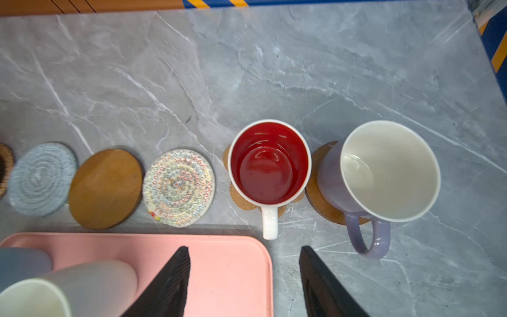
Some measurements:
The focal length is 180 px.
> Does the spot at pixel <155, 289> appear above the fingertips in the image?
No.
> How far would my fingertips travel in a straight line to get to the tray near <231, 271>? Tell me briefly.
16.6 cm from the fingertips.
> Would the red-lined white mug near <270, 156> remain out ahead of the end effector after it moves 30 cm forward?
No.
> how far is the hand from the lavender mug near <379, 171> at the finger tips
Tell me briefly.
21.5 cm.
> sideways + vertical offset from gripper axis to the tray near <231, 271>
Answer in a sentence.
To center the tray near <231, 271> on the tool axis, the gripper moves 1.9 cm to the left and 14.4 cm down.
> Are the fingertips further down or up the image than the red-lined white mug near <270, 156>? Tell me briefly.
The fingertips are further down in the image.
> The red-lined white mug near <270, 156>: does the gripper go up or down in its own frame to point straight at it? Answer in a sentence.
The gripper should go down.
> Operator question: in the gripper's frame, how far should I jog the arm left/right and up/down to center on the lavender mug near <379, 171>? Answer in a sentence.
Go 17.0 cm to the right and 3.2 cm down.
